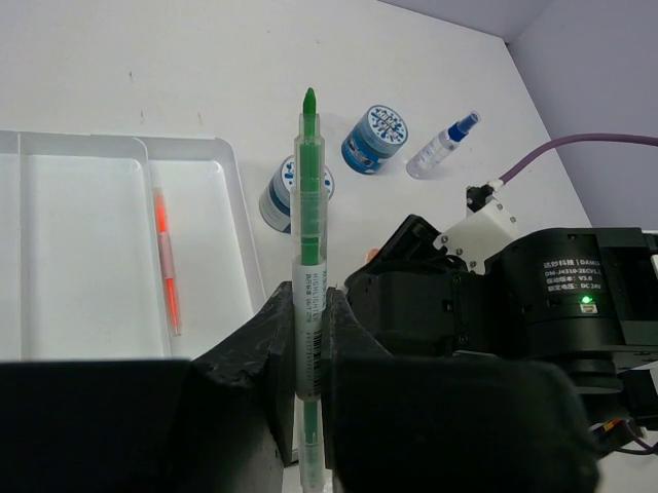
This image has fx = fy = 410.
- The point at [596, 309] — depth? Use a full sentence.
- The range from the camera to the point at [596, 309] is 0.194 m.
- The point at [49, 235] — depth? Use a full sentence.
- The range from the camera to the point at [49, 235] is 0.356 m.
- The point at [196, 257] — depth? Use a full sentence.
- The range from the camera to the point at [196, 257] is 0.409 m.
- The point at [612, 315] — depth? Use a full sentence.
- The range from the camera to the point at [612, 315] is 0.192 m.
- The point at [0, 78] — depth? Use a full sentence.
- The range from the camera to the point at [0, 78] is 0.392 m.
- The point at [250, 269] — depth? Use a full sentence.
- The range from the camera to the point at [250, 269] is 0.421 m.
